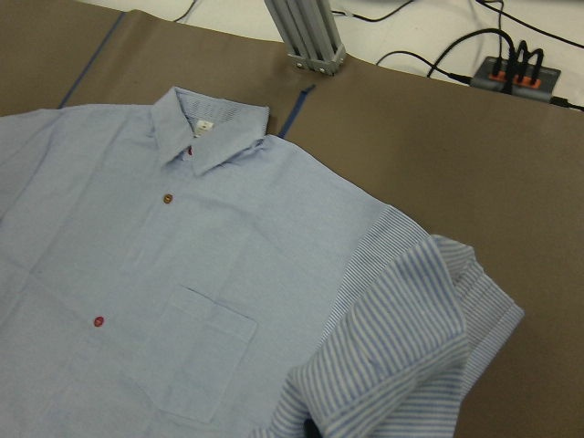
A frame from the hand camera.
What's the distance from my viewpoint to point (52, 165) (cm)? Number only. 63.2
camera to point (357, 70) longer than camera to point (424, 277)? Yes
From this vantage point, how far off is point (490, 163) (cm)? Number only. 41.9
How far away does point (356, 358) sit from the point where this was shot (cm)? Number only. 14.3
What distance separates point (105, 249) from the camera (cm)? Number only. 54.0
